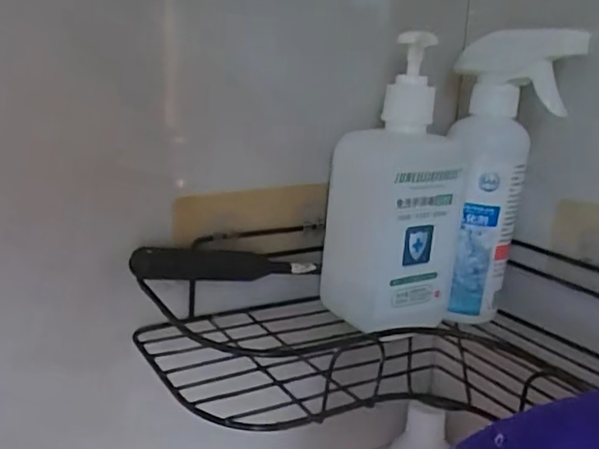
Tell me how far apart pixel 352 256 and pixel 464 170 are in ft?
0.31

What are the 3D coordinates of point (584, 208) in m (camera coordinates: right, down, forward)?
(0.193, -0.012, 0.410)

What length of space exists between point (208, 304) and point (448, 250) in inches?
6.63

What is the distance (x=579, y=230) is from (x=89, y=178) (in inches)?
12.84

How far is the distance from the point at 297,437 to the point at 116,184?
0.834 ft

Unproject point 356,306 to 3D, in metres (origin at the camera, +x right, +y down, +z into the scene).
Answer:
(0.038, 0.056, 0.393)

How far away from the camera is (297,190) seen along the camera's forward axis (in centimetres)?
40.8

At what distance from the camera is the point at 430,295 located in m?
0.40

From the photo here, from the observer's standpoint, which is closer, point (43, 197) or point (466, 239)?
point (43, 197)

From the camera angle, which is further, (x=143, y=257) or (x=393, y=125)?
(x=393, y=125)

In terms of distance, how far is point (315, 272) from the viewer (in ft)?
1.36

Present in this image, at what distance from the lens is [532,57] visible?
38.8cm

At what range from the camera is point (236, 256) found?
0.37 metres

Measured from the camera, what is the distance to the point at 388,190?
1.177 ft

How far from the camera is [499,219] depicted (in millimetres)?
406

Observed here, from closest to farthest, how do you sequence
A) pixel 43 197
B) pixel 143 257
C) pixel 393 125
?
pixel 43 197 < pixel 143 257 < pixel 393 125

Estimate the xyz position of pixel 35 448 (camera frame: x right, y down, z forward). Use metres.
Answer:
(-0.161, 0.137, 0.339)

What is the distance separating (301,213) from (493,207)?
130 millimetres

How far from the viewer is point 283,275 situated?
40.1cm

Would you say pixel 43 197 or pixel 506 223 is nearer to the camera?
pixel 43 197

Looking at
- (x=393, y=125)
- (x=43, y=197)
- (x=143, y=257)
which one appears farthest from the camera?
(x=393, y=125)

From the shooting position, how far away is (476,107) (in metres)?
0.42

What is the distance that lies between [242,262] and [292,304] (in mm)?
71
